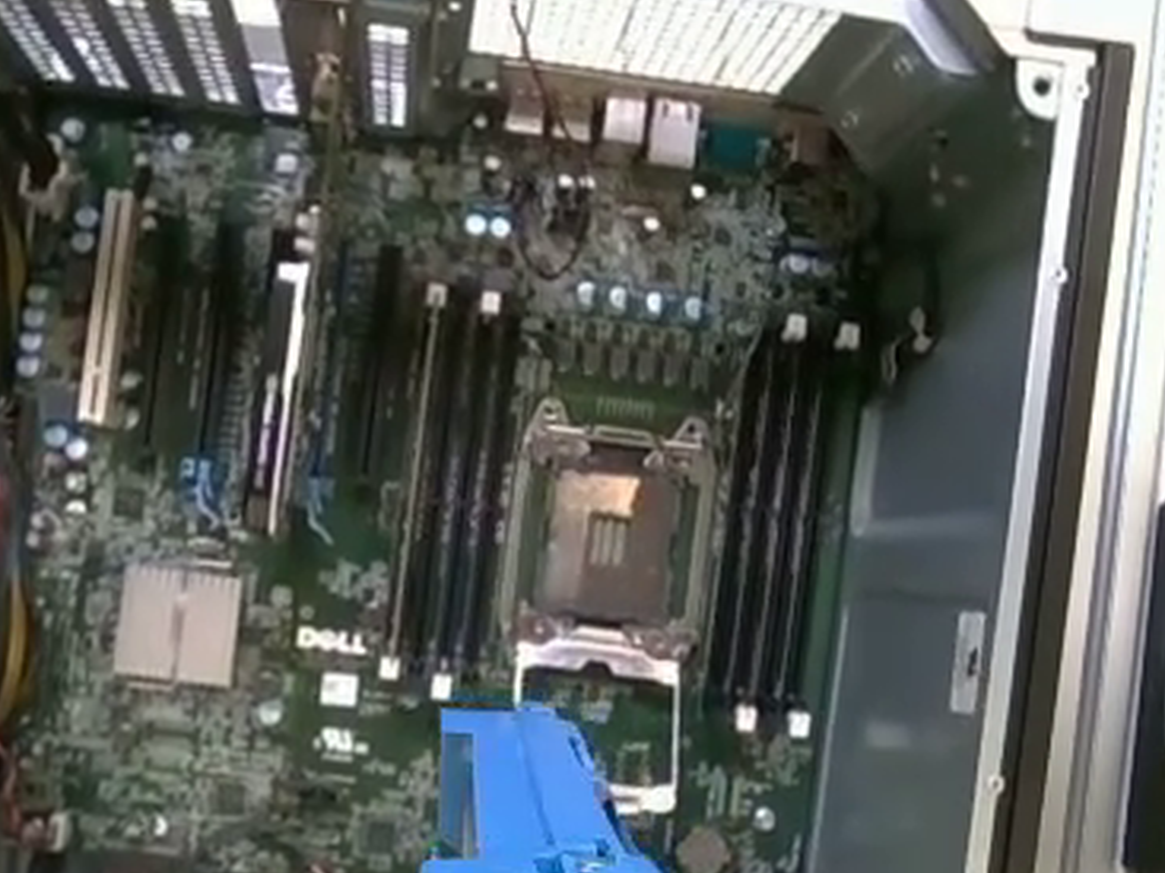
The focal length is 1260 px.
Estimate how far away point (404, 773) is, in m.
0.480
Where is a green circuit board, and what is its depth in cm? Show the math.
Position in the image: (395, 420)
Endpoints: (29, 453), (840, 538)
Apparent size = sqrt((840 - 29)**2 + (538 - 453)**2) = 815 px
Real size ~ 30.9 cm
Distance = focal length * real size / apparent size = 1260 * 30.9 / 815 = 47.8 cm
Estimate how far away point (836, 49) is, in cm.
38.0
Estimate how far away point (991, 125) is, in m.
0.366
